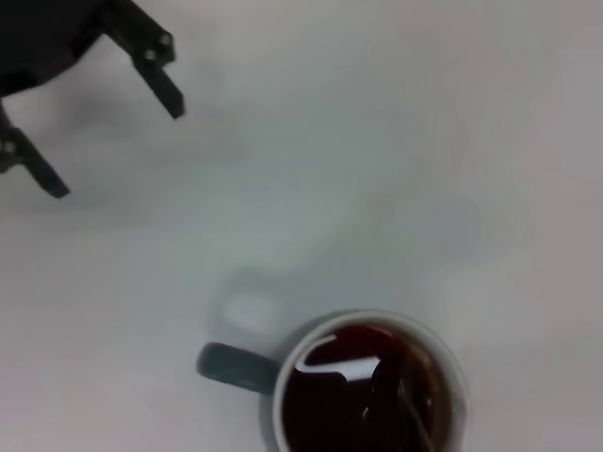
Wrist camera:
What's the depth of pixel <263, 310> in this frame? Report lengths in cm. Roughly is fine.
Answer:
Around 32 cm.
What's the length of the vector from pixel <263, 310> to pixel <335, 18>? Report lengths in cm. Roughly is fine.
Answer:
Roughly 20 cm in a straight line.
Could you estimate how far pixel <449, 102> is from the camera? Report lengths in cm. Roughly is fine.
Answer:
It's about 36 cm away.
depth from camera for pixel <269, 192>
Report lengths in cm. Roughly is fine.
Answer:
It's roughly 34 cm from the lens.
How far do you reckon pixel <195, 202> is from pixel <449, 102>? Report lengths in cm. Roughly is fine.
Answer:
~17 cm
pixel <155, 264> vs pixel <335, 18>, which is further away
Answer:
Pixel <335, 18> is deeper.
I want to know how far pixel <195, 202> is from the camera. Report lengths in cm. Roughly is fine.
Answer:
That's 33 cm.
